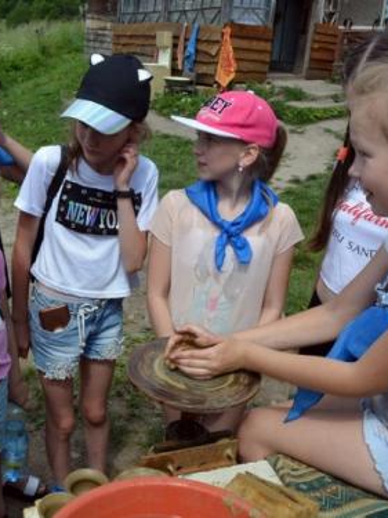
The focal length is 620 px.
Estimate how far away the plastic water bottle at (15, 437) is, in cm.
283.7
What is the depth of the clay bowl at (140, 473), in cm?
146.9
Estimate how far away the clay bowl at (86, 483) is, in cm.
161.4
